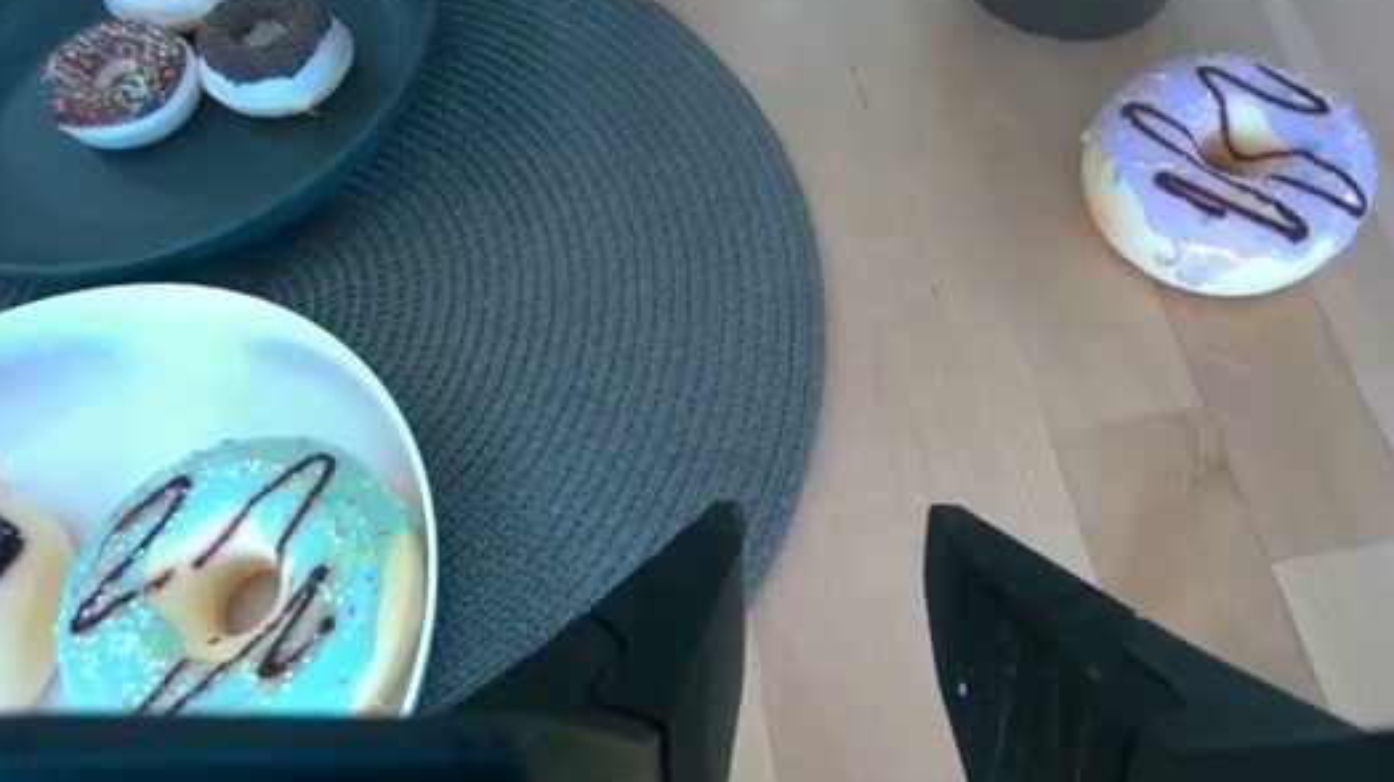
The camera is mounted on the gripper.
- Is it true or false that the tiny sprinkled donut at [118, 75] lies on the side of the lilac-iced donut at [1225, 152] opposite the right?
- true
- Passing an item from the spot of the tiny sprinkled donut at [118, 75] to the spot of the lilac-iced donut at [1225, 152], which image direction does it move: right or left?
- right
